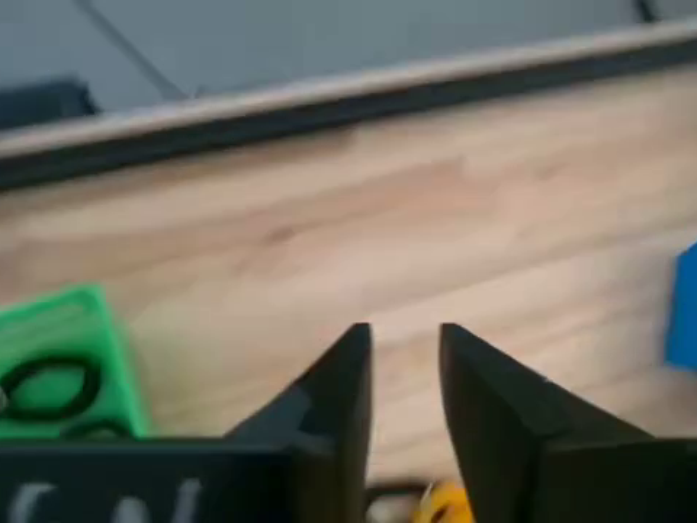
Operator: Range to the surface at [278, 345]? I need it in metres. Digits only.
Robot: 0.309
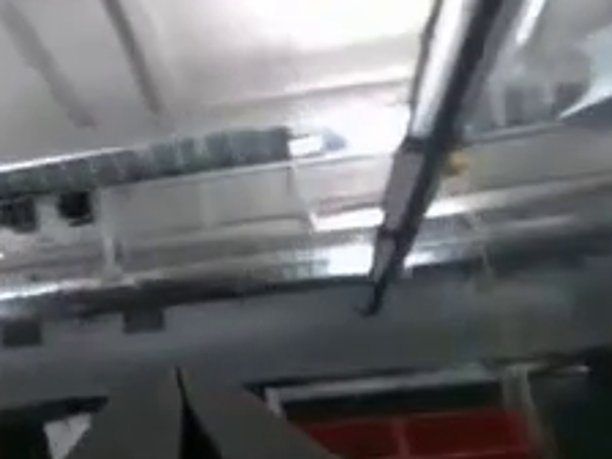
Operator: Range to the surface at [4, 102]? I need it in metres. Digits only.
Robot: 3.796
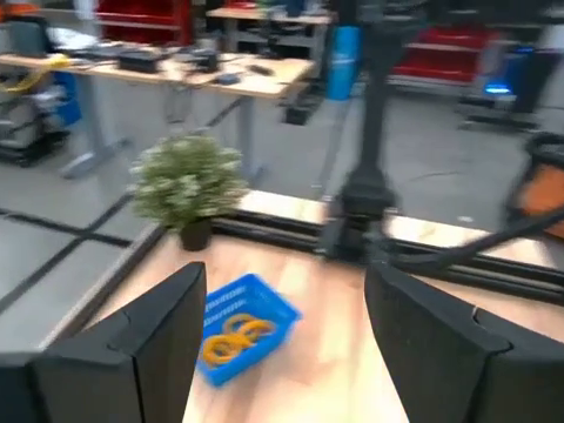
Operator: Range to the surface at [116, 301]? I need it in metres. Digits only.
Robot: 0.606
